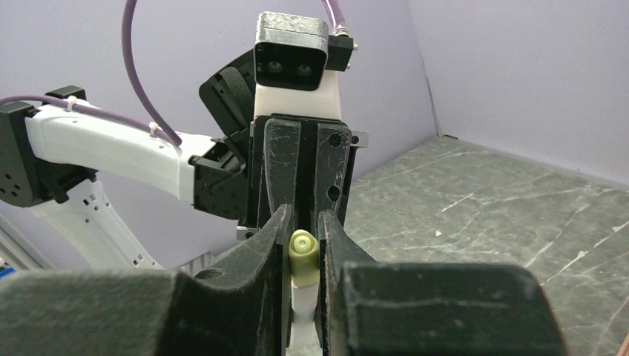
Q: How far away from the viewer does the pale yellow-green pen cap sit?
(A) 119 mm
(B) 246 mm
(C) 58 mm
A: A
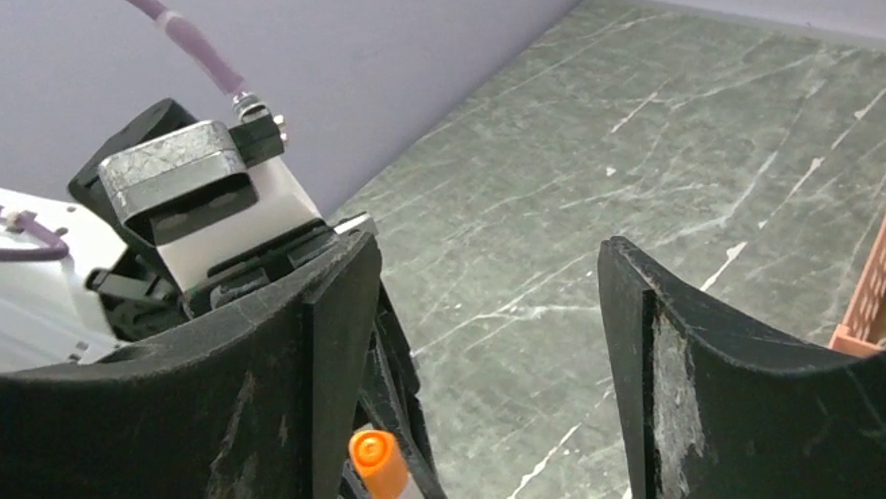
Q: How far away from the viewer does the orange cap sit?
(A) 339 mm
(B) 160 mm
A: B
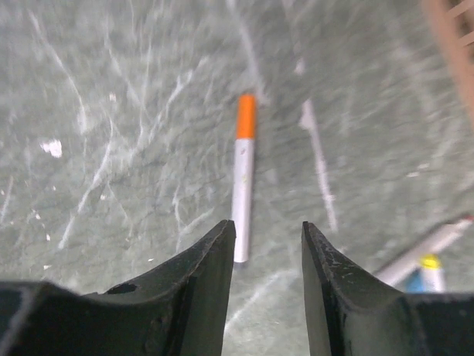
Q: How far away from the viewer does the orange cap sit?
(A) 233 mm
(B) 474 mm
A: A
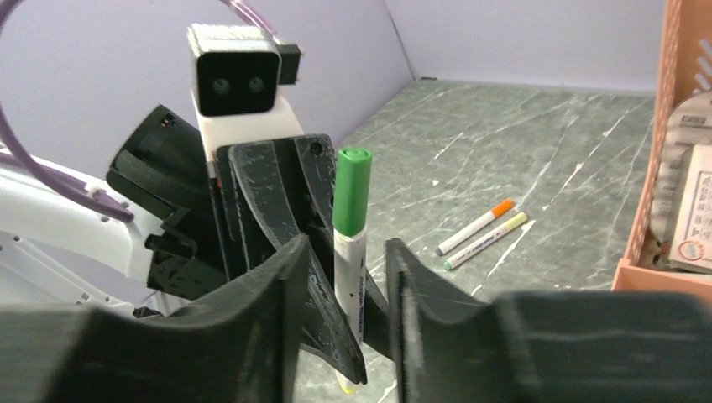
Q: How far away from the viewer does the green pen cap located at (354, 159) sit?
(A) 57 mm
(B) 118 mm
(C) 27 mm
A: B
